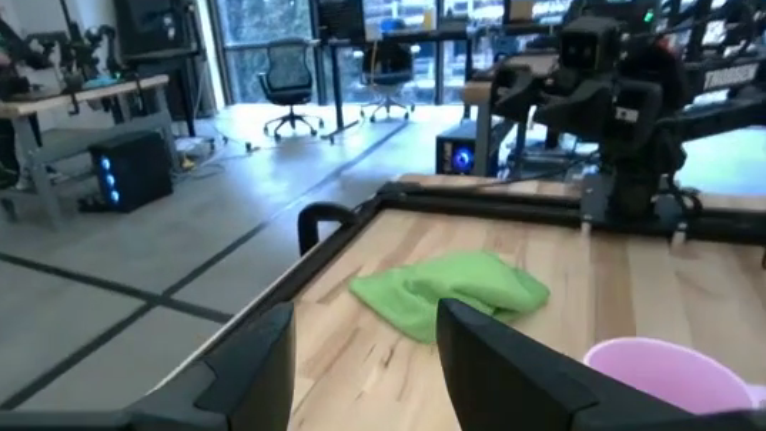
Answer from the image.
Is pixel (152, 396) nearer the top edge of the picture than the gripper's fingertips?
No.
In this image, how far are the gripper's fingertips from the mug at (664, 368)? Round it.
30 cm.
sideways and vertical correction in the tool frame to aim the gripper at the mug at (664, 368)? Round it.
Right 22 cm and down 13 cm.
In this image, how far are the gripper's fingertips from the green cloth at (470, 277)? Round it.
39 cm.
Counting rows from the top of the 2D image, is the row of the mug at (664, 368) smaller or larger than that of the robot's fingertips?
Larger.
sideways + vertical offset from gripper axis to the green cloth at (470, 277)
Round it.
Right 14 cm and down 14 cm.
